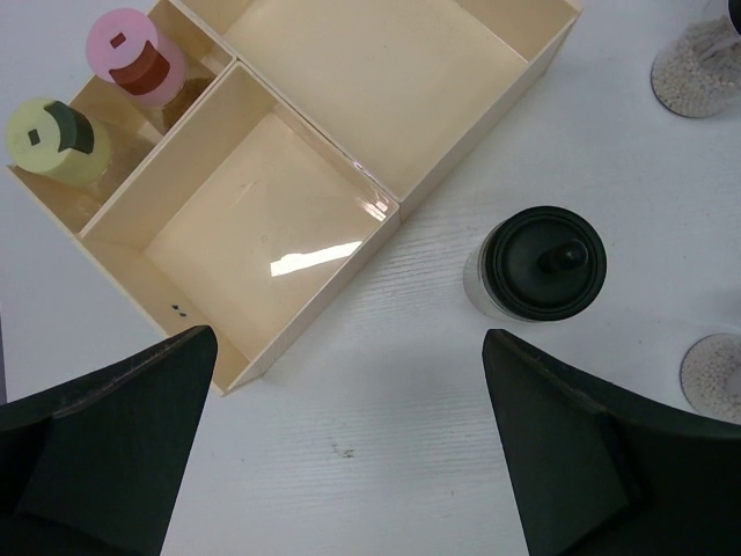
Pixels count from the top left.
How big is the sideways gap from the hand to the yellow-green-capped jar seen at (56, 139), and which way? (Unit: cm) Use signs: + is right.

-18.0

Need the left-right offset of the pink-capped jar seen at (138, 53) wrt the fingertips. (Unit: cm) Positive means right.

-13.0

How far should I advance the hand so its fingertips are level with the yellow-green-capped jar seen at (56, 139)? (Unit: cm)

15.4

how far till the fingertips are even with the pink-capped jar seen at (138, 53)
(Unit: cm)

19.2

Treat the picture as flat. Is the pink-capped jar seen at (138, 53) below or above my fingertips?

above

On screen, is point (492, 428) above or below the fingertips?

below

